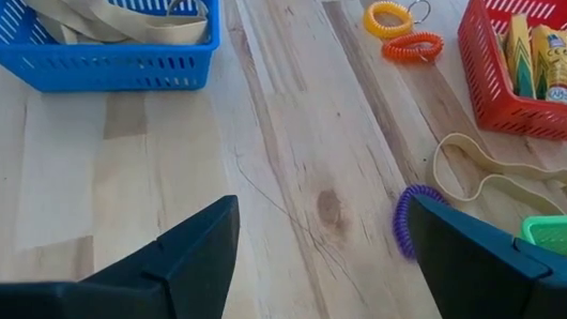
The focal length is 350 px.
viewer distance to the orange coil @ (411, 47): 33.7 centimetres.
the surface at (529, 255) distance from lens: 6.5 centimetres.
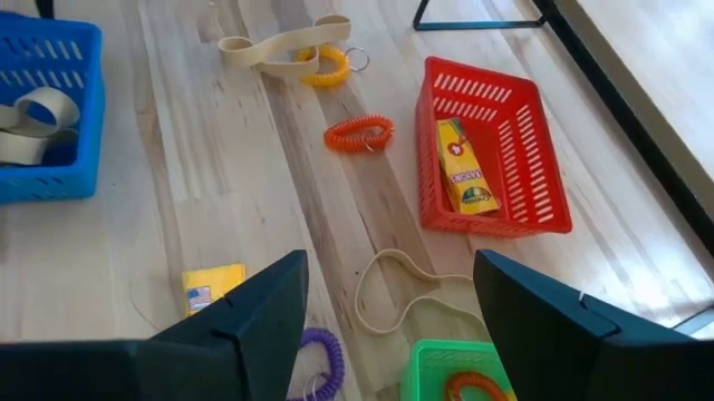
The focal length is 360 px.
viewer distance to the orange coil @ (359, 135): 32.4 centimetres.
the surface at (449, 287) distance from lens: 28.6 centimetres.
